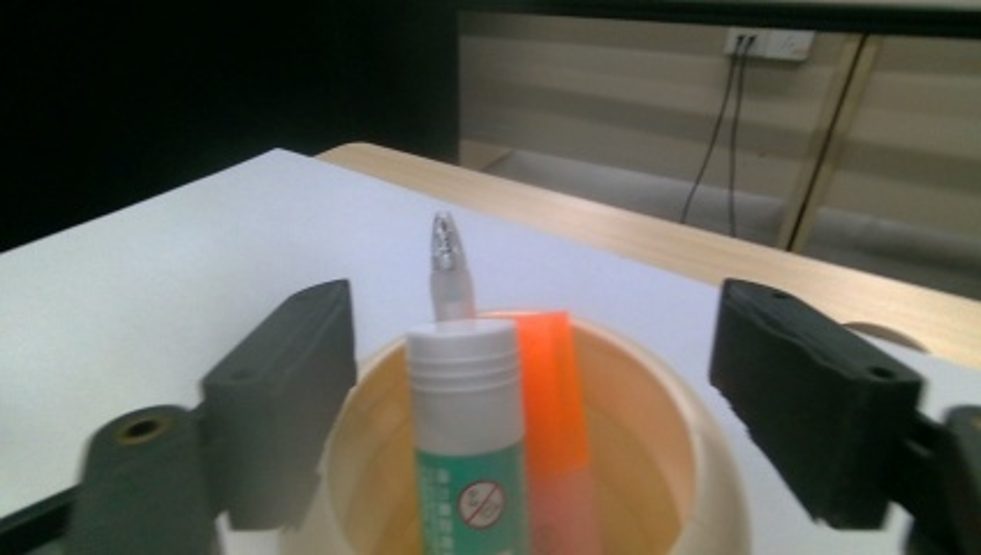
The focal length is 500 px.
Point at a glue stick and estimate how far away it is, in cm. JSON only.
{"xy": [463, 375], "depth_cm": 10.3}
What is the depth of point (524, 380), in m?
0.12
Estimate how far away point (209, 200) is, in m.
0.44
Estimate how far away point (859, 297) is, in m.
0.33
